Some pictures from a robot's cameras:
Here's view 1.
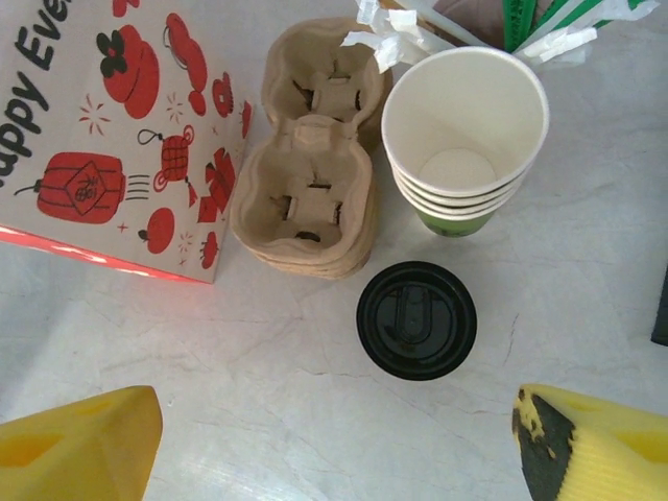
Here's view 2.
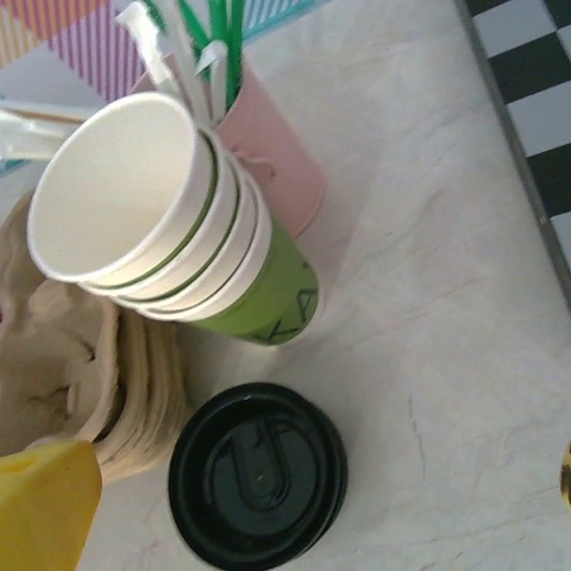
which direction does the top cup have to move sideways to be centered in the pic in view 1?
Left.
